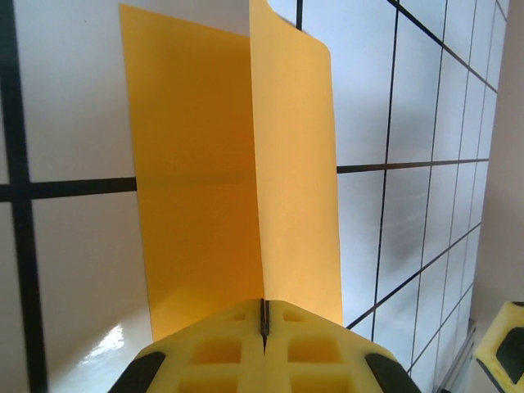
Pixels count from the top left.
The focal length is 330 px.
From fingertips to the orange-yellow paper located at [221, 247], what's the distance, in mm? A rough figure will do.
Close to 33 mm.
